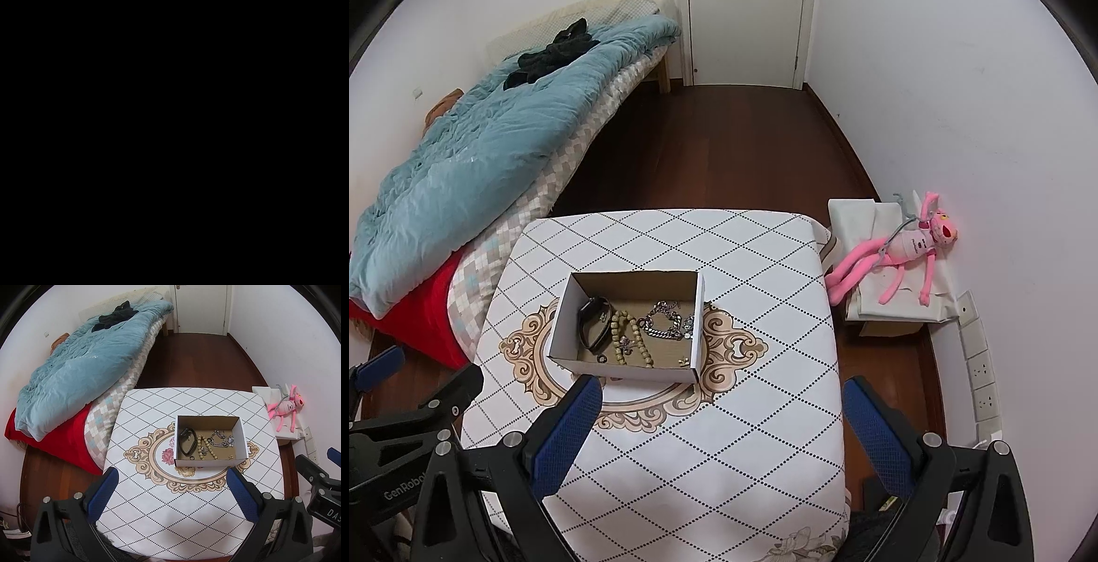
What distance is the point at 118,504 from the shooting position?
0.969 feet

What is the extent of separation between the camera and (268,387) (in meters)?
0.75

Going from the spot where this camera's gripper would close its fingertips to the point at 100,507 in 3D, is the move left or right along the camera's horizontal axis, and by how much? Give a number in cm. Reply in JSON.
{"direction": "left", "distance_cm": 4.9}

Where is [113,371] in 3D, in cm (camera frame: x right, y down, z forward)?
(-23.1, -23.1, 44.3)

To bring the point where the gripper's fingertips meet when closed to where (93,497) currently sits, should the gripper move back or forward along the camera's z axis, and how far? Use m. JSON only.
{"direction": "back", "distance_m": 0.066}

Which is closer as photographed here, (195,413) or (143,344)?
(195,413)

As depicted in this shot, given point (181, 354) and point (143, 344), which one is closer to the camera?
point (143, 344)

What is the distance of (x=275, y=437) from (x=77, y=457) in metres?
0.79

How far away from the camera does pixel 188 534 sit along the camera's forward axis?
0.817 ft

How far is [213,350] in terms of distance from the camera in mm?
1440

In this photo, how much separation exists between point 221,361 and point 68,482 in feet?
6.36

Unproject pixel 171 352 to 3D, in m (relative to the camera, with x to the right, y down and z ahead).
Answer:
(-0.011, -0.978, 1.441)

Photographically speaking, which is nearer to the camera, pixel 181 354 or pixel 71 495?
pixel 71 495

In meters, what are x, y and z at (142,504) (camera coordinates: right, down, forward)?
(-0.077, 0.196, 0.296)

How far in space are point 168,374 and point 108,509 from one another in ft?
3.97

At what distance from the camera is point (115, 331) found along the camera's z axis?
0.55 metres

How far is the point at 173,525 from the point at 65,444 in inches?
19.55

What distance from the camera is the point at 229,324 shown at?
1511mm

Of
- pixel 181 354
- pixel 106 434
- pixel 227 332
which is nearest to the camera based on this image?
pixel 106 434

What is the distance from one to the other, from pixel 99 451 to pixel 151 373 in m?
1.06

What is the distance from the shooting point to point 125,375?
540 millimetres

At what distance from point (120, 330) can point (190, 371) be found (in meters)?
0.82

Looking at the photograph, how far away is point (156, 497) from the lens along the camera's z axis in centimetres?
30.5

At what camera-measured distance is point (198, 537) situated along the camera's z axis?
0.798 ft

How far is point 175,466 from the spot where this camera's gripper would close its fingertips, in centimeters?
21.6

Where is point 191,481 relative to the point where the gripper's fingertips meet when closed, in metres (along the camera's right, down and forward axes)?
(0.052, 0.100, 0.189)

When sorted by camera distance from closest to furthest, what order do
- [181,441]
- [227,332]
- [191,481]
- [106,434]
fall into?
1. [191,481]
2. [181,441]
3. [106,434]
4. [227,332]
